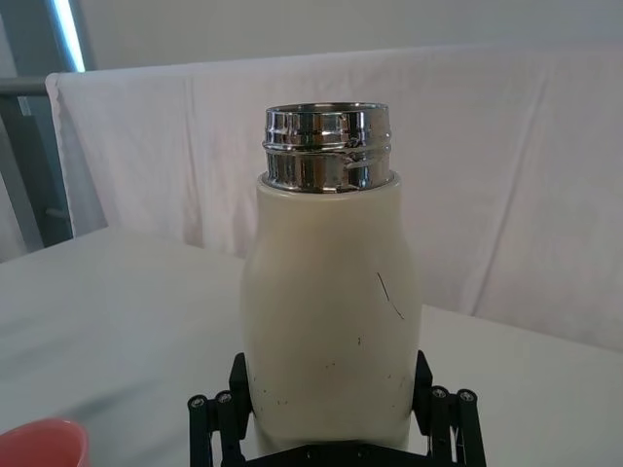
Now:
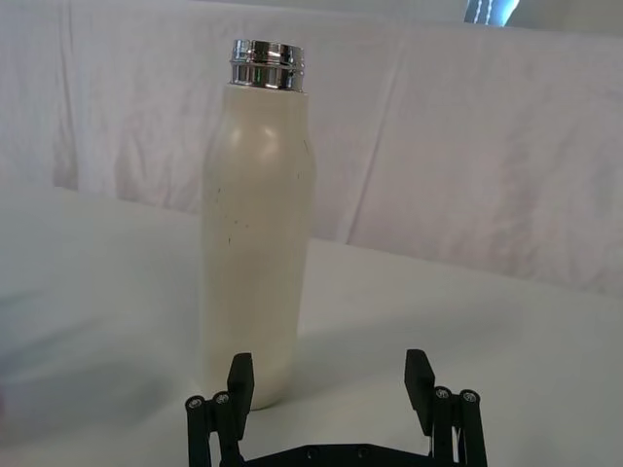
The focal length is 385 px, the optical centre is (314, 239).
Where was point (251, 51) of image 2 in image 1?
moved
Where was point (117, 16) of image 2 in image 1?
[230, 82]
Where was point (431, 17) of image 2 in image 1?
[583, 19]
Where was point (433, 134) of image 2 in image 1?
[590, 183]
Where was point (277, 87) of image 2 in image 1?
moved
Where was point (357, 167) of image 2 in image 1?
[486, 224]
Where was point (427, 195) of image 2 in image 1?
[583, 257]
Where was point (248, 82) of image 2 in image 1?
moved
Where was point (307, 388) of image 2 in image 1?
out of view
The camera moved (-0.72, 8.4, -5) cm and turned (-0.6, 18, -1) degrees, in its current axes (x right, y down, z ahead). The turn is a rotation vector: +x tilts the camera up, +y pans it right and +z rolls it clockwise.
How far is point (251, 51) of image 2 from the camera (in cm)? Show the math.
Same point in image 1: it moved, so can't triangulate
Depth by eye: about 18.6 cm
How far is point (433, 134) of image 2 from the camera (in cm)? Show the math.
Same point in image 1: (590, 183)
Lens distortion: small
Corrected for the turn = (590, 183) rotated by (0.6, -18, 1) degrees = (437, 191)
Shift in y = 191 - 134 = 57 px
Pixels from centre = 191 - 239 = -48 px
Depth = (focal length * move down - pixels from centre * move ahead) / shift = (385 * 8.4 - (-48) * (-5)) / 57 = (3234 - 240) / 57 = 2994 / 57 = 52.5 cm
